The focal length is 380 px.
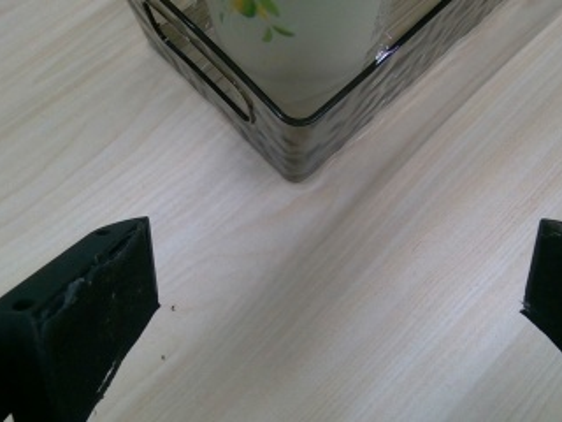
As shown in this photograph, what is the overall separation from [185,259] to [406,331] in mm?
132

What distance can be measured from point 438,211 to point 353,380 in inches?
4.28

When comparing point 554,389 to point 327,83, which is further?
point 554,389

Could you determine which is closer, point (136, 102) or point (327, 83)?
point (327, 83)

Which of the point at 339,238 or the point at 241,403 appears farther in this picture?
the point at 339,238

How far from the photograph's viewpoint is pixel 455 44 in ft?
0.84

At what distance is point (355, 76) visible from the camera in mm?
165

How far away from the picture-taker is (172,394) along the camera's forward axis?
20.4 cm

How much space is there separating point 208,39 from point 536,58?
224 mm

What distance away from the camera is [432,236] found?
0.22m

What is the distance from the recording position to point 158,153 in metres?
0.24

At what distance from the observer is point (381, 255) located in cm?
21.9

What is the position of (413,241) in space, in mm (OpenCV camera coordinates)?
(78, 18, 220)

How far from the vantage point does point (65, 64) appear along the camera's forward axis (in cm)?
26.3

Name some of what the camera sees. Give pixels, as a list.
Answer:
- clear bin (302,132)

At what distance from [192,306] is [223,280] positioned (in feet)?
0.07

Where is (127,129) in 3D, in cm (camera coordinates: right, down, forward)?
(-9.7, -5.2, 24.8)

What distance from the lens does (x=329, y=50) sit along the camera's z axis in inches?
5.65
